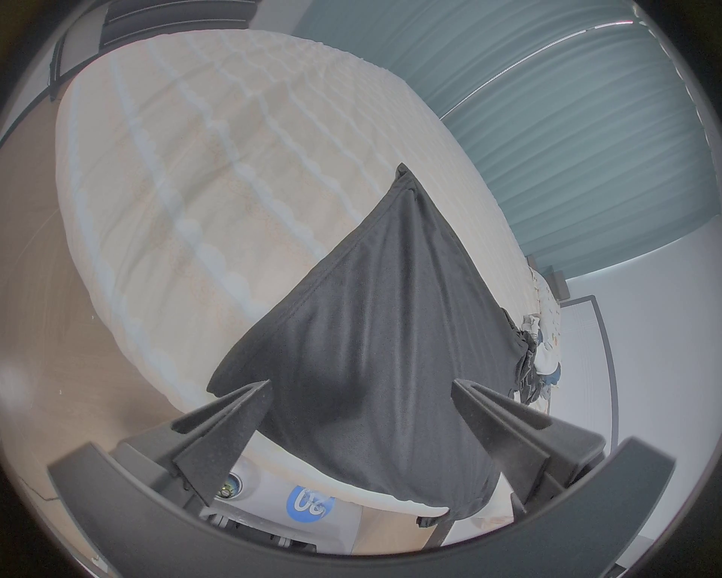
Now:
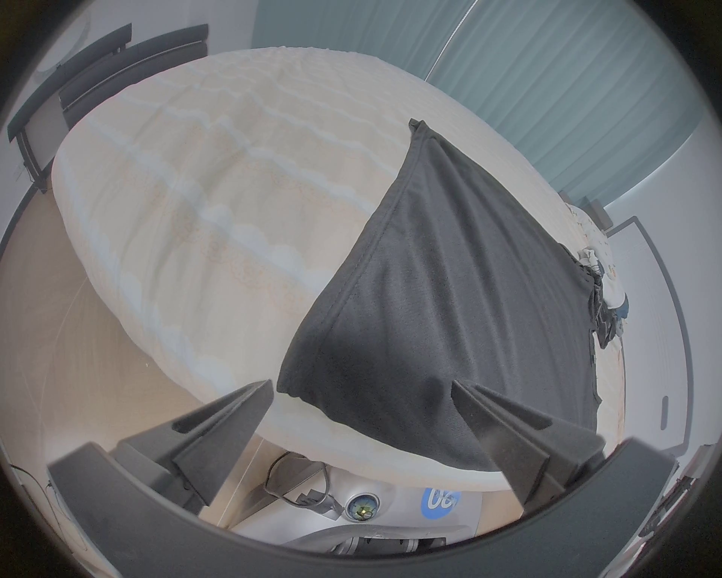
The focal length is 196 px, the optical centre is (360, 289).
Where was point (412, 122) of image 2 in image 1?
[400, 167]
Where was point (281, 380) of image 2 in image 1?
[211, 383]
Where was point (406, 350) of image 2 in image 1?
[311, 382]
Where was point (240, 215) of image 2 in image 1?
[208, 235]
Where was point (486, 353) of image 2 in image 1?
[383, 396]
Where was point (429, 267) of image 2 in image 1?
[353, 318]
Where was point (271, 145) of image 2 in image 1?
[256, 165]
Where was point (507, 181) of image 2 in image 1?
[472, 241]
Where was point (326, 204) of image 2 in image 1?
[284, 242]
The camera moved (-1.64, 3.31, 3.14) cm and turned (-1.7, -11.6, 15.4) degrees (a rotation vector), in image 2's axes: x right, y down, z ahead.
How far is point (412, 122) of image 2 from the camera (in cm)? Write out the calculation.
Match in image 1: (400, 167)
Lens distortion: too large to triangulate
Depth by eye ≈ 26.9 cm
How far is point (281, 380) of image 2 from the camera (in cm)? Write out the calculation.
Match in image 1: (211, 383)
Lens distortion: too large to triangulate
Depth by eye ≈ 8.8 cm
